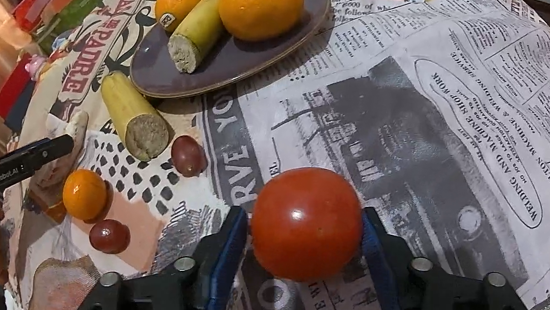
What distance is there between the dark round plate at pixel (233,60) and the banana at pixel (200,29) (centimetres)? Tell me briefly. Straight line: 3.8 centimetres.
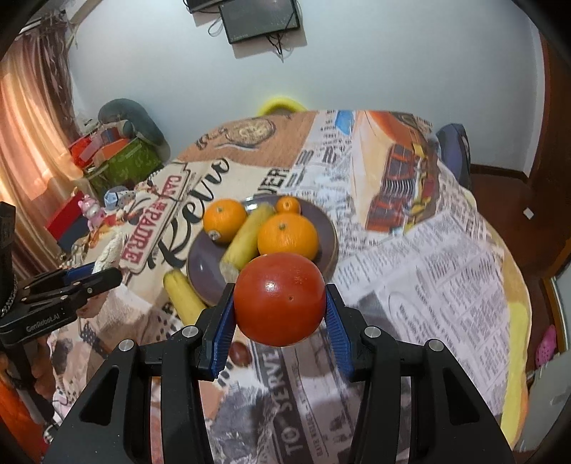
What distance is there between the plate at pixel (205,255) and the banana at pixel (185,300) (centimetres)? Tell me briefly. Straight line: 8.2 centimetres.
